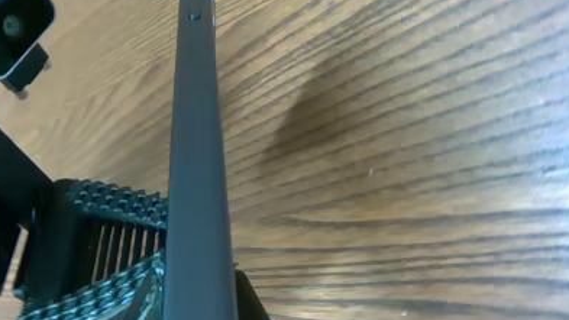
[INFO] far object the spot at (369, 264) vs the spot at (122, 259): the spot at (369, 264)
[INFO] the spot at (545, 300) camera depth: 6.5 in
[INFO] depth at the spot at (262, 222): 9.4 in
[INFO] depth of the spot at (397, 123): 8.1 in
